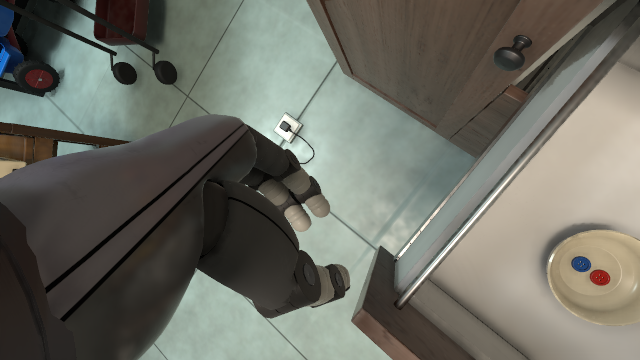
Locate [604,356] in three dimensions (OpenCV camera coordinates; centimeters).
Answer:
(38.6, 23.9, 35.8)

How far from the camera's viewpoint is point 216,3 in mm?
1271

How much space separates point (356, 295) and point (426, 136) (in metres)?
0.682

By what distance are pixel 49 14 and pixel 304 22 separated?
66.99 inches

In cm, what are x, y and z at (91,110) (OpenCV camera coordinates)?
(-130.6, -39.7, 150.8)

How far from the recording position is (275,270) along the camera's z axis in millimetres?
84

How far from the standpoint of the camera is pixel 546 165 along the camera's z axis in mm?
379

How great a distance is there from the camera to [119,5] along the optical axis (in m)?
1.225

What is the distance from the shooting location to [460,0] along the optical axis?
322 mm

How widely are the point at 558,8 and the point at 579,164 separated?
0.233 metres

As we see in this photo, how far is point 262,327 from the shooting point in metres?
1.182

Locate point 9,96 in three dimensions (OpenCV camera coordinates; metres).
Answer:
(-2.034, -0.547, 1.728)

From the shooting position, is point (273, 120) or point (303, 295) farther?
point (273, 120)

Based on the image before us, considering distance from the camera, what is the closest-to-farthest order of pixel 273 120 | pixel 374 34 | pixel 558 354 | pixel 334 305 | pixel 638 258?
1. pixel 638 258
2. pixel 558 354
3. pixel 374 34
4. pixel 334 305
5. pixel 273 120

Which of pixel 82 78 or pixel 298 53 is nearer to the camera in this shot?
pixel 298 53

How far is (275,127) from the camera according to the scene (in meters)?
1.150

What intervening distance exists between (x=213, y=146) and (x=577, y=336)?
0.534 m

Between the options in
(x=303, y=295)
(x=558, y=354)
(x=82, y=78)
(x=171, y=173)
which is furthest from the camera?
(x=82, y=78)

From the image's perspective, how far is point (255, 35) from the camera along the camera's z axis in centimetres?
120.8

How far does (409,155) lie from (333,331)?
0.778 m

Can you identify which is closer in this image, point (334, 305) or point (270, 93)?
point (334, 305)

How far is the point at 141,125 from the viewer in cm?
139.9

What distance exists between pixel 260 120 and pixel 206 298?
0.887 metres
